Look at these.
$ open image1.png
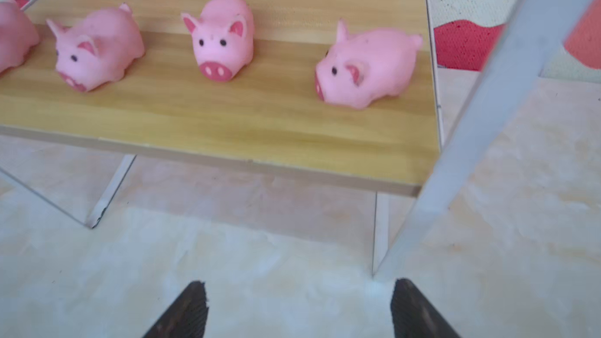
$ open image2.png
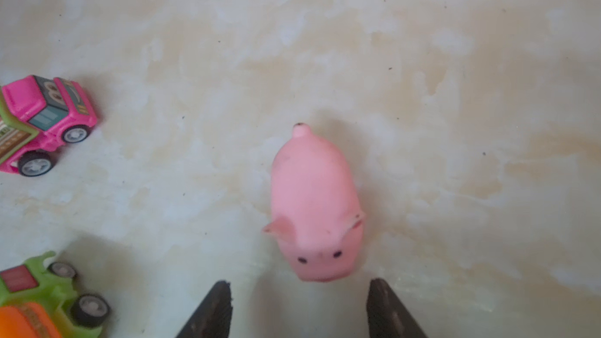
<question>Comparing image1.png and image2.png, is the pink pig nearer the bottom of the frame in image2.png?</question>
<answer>Yes</answer>
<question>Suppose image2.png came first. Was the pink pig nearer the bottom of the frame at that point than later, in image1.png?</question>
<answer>Yes</answer>
